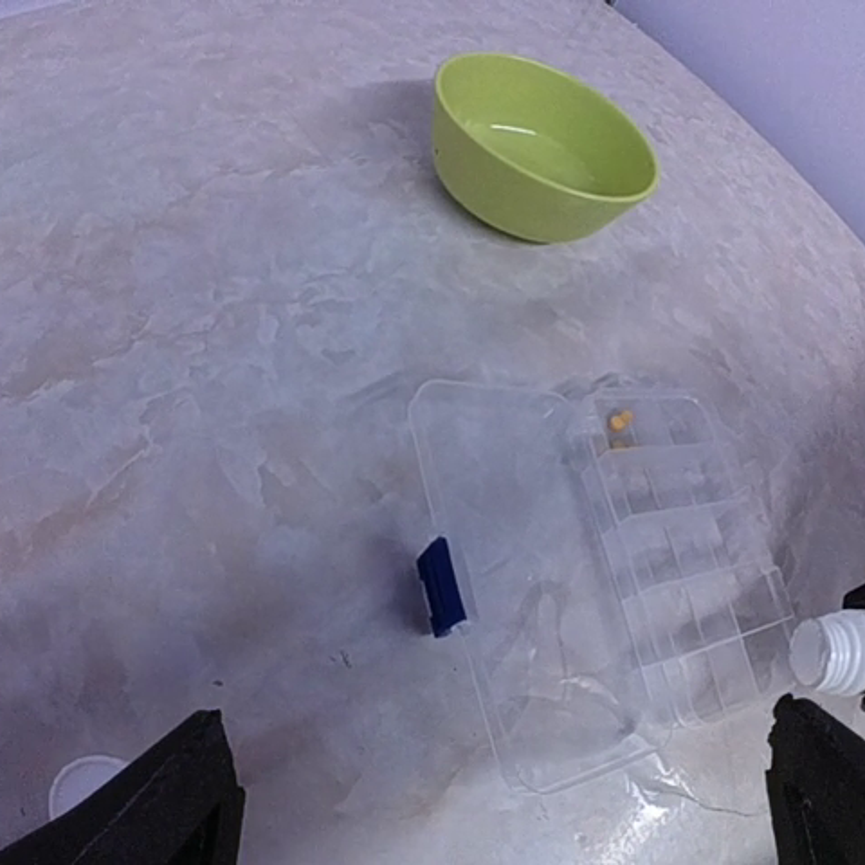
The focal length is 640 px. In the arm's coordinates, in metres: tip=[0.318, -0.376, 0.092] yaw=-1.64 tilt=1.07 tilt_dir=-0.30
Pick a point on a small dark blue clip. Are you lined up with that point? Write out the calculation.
Small dark blue clip: at (438, 575)
Where the gripper would land, going straight down: (385, 767)
Error right in the image ≈ 0.008 m
Error up in the image ≈ 0.054 m
Image right, in the arm's axes = (cos(yaw), sin(yaw)) = (cos(-1.64), sin(-1.64)) = (-0.069, -0.998)
Image up, in the arm's axes = (-sin(yaw), cos(yaw)) = (0.998, -0.069)
Move = error right × image right + error up × image up = 0.008 × (-0.069, -0.998) + 0.054 × (0.998, -0.069) = (0.053, -0.012) m
Target = tip + move = (0.318, -0.376) + (0.053, -0.012) = (0.371, -0.388) m
Distance to move = √(0.053² + (-0.012)²) = 0.054 m
Lined up (within 0.02 m)? 0.054 ≥ 0.02, so no
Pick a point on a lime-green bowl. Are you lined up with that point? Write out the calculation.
Lime-green bowl: at (537, 154)
Where the gripper would land, going straight down: (385, 767)
Error right in the image ≈ 0.053 m
Error up in the image ≈ 0.284 m
Image right, in the arm's axes = (cos(yaw), sin(yaw)) = (cos(-1.64), sin(-1.64)) = (-0.069, -0.998)
Image up, in the arm's axes = (-sin(yaw), cos(yaw)) = (0.998, -0.069)
Move = error right × image right + error up × image up = 0.053 × (-0.069, -0.998) + 0.284 × (0.998, -0.069) = (0.280, -0.072) m
Target = tip + move = (0.318, -0.376) + (0.280, -0.072) = (0.598, -0.448) m
Distance to move = √(0.280² + (-0.072)²) = 0.289 m
Lined up (within 0.02 m)? 0.289 ≥ 0.02, so no
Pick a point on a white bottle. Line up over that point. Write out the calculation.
White bottle: at (842, 653)
Where the gripper would land, going straight down: (385, 767)
Error right in the image ≈ 0.140 m
Error up in the image ≈ 0.027 m
Image right, in the arm's axes = (cos(yaw), sin(yaw)) = (cos(-1.64), sin(-1.64)) = (-0.069, -0.998)
Image up, in the arm's axes = (-sin(yaw), cos(yaw)) = (0.998, -0.069)
Move = error right × image right + error up × image up = 0.140 × (-0.069, -0.998) + 0.027 × (0.998, -0.069) = (0.017, -0.142) m
Target = tip + move = (0.318, -0.376) + (0.017, -0.142) = (0.335, -0.518) m
Distance to move = √(0.017² + (-0.142)²) = 0.143 m
Lined up before moving (within 0.02 m)? 0.143 ≥ 0.02, so no
